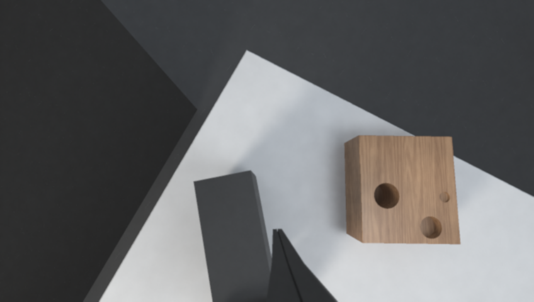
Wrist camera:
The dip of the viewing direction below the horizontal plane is 82°.
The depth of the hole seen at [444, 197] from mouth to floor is 3 mm.
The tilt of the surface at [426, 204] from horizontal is 0°.
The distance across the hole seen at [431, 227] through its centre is 25 mm.
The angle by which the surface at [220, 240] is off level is 0°.
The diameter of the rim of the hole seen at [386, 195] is 29 mm.
